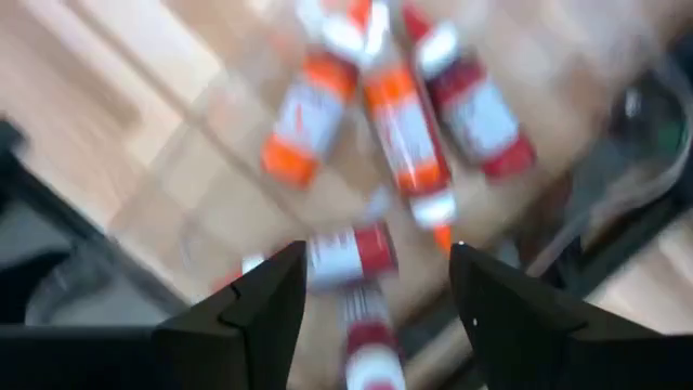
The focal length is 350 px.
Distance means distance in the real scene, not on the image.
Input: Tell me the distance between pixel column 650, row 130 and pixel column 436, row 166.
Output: Around 14.7 cm.
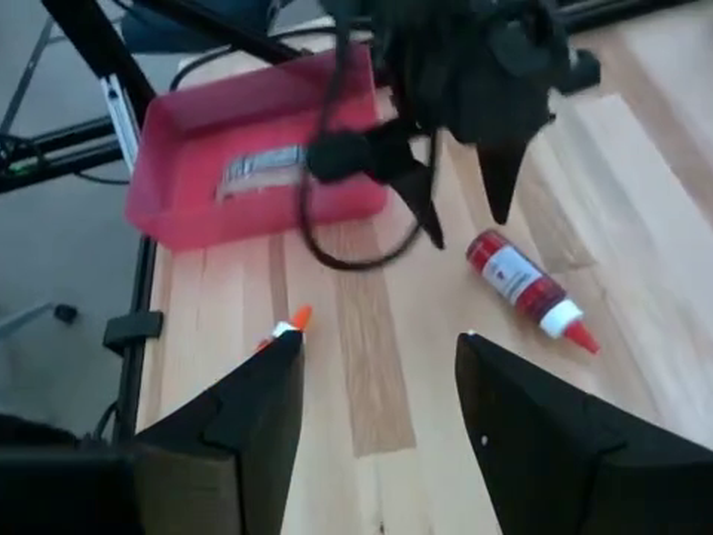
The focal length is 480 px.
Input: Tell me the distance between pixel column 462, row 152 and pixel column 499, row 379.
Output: Around 44.1 cm.
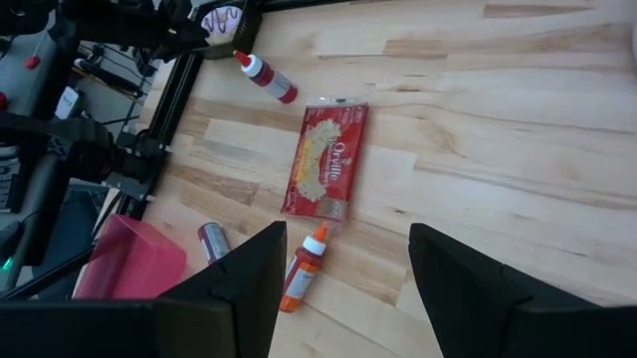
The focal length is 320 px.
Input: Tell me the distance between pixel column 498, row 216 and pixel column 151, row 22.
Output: Around 53.6 cm.
